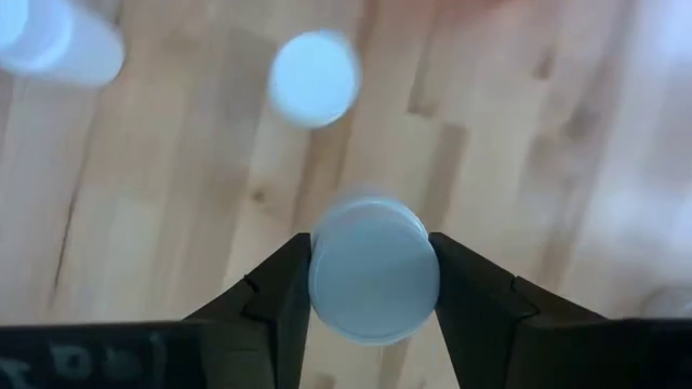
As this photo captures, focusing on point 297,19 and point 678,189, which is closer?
point 297,19

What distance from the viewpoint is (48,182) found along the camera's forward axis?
0.200 meters

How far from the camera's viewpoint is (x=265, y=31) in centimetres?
20.4

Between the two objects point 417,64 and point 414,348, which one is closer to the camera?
point 417,64

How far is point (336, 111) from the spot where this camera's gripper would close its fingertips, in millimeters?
67

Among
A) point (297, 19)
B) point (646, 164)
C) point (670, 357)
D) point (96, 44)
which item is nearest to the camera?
point (670, 357)

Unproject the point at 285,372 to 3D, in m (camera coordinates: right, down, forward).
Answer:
(-0.012, 0.037, 0.073)

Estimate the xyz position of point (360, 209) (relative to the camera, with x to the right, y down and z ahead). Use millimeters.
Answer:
(5, 4, 95)

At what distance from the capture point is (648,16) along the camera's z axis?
0.233 m

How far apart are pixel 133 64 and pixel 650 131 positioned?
0.337 meters

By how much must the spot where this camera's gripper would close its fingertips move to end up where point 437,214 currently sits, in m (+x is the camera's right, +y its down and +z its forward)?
(0.051, -0.005, 0.123)

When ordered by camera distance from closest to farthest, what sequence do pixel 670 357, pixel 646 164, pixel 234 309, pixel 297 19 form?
pixel 670 357 < pixel 234 309 < pixel 297 19 < pixel 646 164

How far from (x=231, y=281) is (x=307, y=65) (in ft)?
0.471

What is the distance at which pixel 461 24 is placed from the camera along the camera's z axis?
0.715 ft

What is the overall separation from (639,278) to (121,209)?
35.8 cm

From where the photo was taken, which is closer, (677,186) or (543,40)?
(543,40)

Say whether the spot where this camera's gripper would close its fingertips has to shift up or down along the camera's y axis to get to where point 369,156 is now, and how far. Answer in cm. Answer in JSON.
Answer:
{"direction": "up", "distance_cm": 4.2}

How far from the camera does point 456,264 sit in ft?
0.278

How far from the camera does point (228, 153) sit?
21.0 cm

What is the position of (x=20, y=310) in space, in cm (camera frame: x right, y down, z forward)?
(-19.1, 6.9, 20.6)

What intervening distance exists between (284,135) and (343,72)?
7.8 cm

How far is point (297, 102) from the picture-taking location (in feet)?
0.475

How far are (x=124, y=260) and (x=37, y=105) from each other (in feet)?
0.324

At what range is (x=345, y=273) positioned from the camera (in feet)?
0.295

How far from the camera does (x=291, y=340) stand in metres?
0.076

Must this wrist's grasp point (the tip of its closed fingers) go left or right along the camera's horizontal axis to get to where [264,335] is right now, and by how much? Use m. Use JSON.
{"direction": "left", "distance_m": 0.023}

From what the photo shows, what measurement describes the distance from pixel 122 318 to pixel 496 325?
0.226 m
